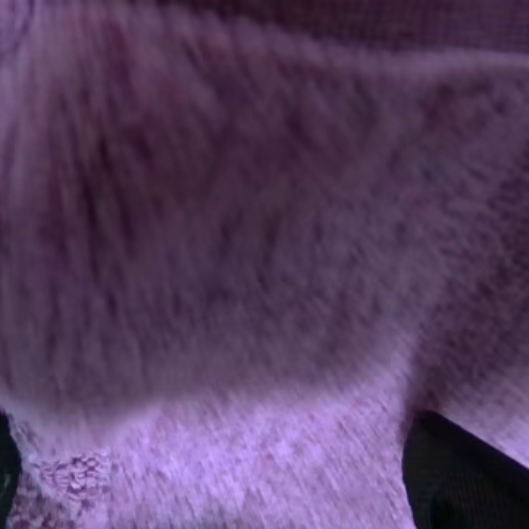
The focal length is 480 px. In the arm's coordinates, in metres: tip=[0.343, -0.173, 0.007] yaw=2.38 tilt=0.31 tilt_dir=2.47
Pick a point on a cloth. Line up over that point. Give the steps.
Cloth: at (210, 229)
Spot straight below the gripper: (201, 434)
Offset right in the image: about 0.001 m
Offset up in the image: about 0.042 m
Image right, in the arm's axes = (cos(yaw), sin(yaw)) = (cos(2.38), sin(2.38)) = (-0.724, 0.690)
Image up, in the arm's axes = (-sin(yaw), cos(yaw)) = (-0.690, -0.724)
Move = offset right * image right + offset up * image up = 0.001 * (-0.724, 0.690) + 0.042 * (-0.690, -0.724) = (-0.030, -0.030) m
Goal = tip + move = (0.343, -0.173) + (-0.030, -0.030) = (0.313, -0.203) m
Distance to move = sqrt((-0.030)^2 + (-0.030)^2) = 0.042 m
Lined up to begin with (within 0.02 m)? 0.042 >= 0.02, so no
